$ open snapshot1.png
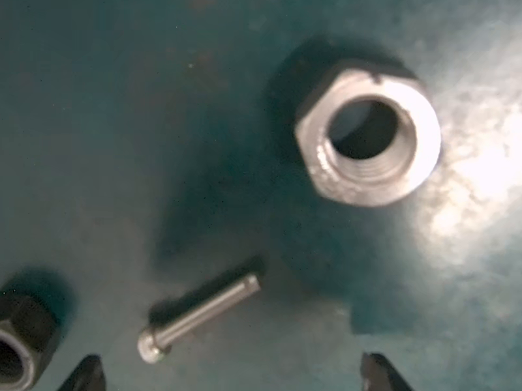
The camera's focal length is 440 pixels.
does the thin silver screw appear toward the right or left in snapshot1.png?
left
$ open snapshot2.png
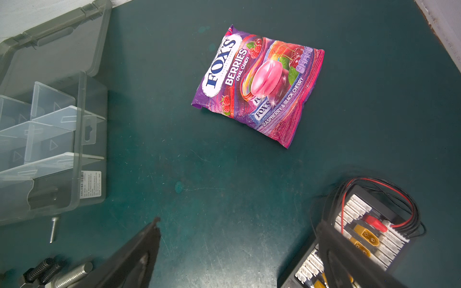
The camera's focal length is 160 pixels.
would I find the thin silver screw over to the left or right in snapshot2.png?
left
